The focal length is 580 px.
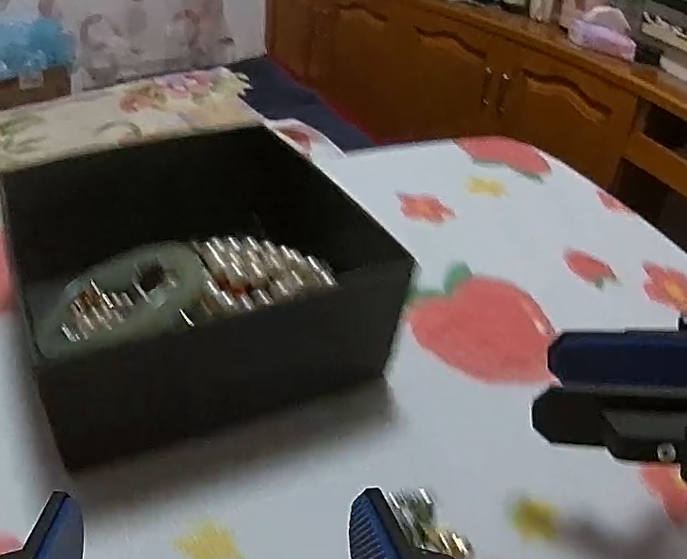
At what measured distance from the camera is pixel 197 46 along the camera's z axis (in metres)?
2.010

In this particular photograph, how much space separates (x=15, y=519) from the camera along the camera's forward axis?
15.0cm

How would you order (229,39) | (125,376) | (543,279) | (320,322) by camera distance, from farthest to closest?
(229,39), (543,279), (320,322), (125,376)

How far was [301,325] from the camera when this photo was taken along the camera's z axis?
180 mm

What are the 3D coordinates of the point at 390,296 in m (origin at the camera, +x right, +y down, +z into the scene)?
(0.016, 0.006, 0.197)

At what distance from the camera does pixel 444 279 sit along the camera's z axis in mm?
291

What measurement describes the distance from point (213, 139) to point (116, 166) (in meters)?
0.048

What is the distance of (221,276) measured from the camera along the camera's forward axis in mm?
229

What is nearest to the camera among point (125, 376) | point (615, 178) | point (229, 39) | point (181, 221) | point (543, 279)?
point (125, 376)

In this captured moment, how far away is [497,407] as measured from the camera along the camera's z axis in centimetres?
22.6

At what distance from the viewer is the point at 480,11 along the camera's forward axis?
149.3cm

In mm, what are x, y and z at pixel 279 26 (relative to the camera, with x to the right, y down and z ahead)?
(-210, -1008, 2144)

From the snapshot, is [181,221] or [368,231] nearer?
[368,231]

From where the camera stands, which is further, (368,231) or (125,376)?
(368,231)

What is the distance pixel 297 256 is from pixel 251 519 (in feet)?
0.357

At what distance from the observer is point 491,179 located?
15.81 inches

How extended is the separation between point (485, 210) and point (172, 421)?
253 millimetres

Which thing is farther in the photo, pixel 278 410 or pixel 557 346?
pixel 278 410

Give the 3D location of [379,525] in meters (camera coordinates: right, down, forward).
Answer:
(0.008, 0.046, 0.103)

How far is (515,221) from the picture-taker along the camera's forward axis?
35.7 cm

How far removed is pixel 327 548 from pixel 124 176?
181 millimetres

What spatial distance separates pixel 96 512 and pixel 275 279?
0.371 feet

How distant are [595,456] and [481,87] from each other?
1436 mm
